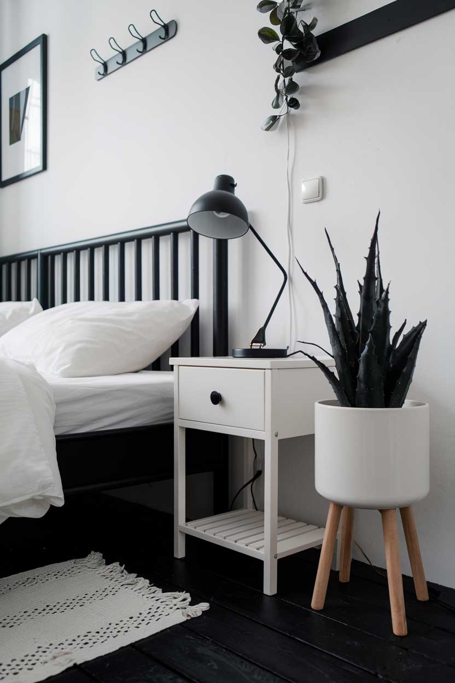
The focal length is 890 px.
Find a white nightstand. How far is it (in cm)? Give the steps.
Location: (247, 416)
Edge pixels: (245, 358), (267, 594)
Span in pixels = sqrt((267 - 245)^2 + (594 - 358)^2) = 237 px
Actual span: about 58.9 cm
Depth = focal length * actual span / span in pixels = 890 * 58.9 / 237 = 221.2 cm
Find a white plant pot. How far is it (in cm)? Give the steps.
Location: (372, 455)
Edge pixels: (316, 449), (429, 460)
Span in pixels = sqrt((429 - 316)^2 + (460 - 449)^2) = 114 px
Actual span: about 24.9 cm
Depth = focal length * actual span / span in pixels = 890 * 24.9 / 114 = 194.4 cm
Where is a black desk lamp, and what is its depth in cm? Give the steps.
Location: (229, 226)
Edge pixels: (215, 178), (270, 357)
Span in pixels = sqrt((270 - 215)^2 + (357 - 178)^2) = 187 px
Actual span: about 51.3 cm
Depth = focal length * actual span / span in pixels = 890 * 51.3 / 187 = 244.2 cm
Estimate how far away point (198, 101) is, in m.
2.795
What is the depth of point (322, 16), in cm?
241.5
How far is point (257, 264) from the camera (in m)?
2.602
